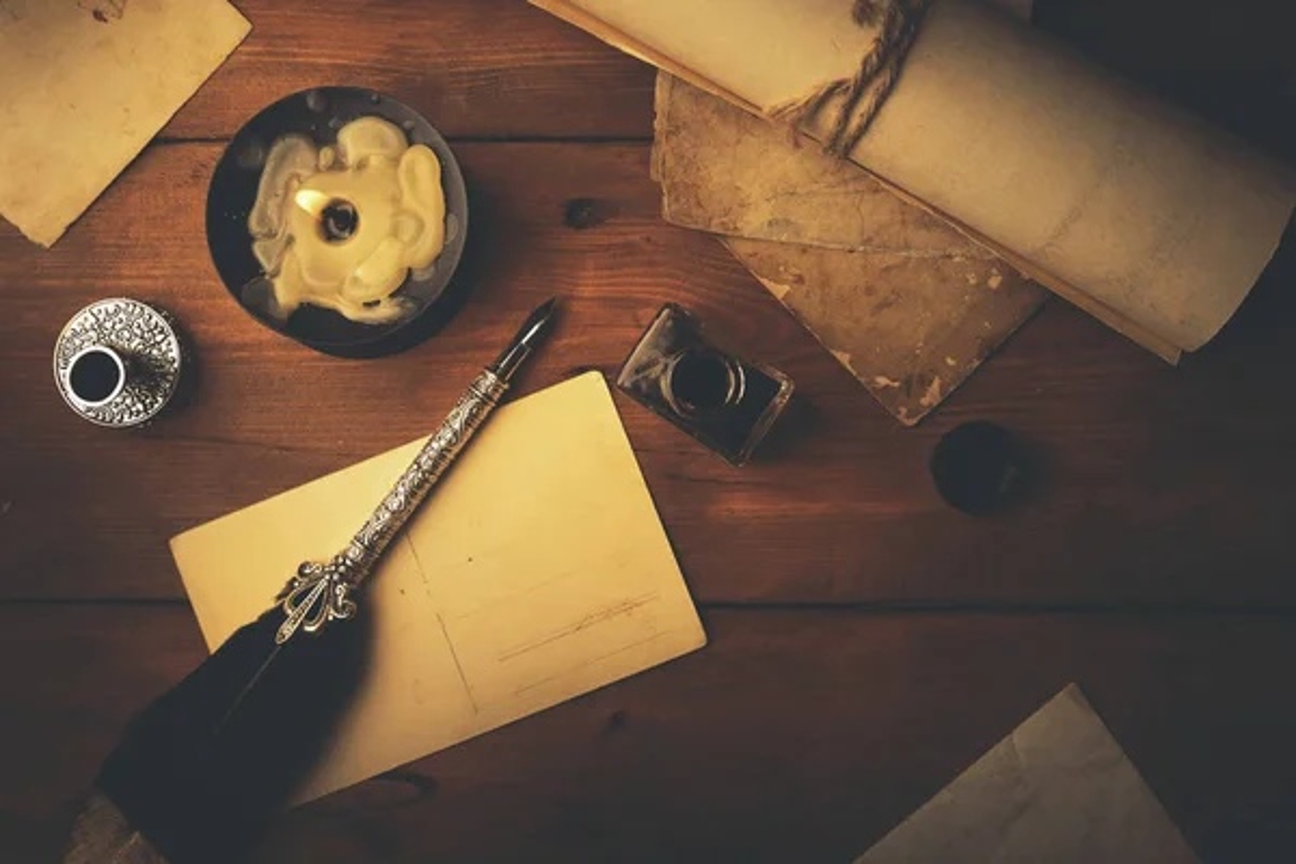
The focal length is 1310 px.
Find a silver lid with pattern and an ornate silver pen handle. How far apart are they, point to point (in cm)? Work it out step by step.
Silver lid with pattern: pixel (117, 361), depth ~ 38.7 cm
Ornate silver pen handle: pixel (400, 504), depth ~ 38.8 cm
Difference in the image plane ~ 9.3 cm
Depth difference = 38.8 - 38.7 = 0.1 cm
Total distance = sqrt(difference in the image plane**2 + depth difference**2) = sqrt(9.3**2 + 0.1**2) = 9.3 cm
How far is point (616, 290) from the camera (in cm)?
39.4
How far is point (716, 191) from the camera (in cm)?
38.9
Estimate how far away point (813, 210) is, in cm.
38.9
